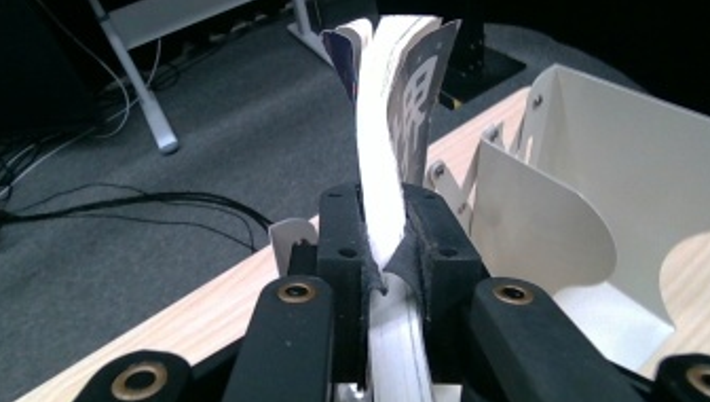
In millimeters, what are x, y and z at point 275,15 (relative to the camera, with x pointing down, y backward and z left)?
(-967, -2375, 416)

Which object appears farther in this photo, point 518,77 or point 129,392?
point 518,77

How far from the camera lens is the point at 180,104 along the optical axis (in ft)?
6.250

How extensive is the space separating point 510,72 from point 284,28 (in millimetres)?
1127

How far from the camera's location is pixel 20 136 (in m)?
1.695

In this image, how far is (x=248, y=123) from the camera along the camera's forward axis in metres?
1.735

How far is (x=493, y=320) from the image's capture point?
0.222 feet

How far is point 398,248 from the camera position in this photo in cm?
9.1

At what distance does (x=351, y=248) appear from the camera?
8.3 centimetres

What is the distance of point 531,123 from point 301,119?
1.436 meters

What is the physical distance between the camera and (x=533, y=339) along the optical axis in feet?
0.207

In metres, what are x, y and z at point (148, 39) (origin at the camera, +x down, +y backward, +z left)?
(-0.650, -1.804, 0.830)

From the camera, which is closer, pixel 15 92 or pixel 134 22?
pixel 15 92

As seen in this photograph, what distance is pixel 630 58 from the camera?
1.435 metres

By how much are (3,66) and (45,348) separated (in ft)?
3.059

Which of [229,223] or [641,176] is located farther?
[229,223]

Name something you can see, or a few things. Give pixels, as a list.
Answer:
- magazine [387,94]

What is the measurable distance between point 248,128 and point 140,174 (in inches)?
16.64
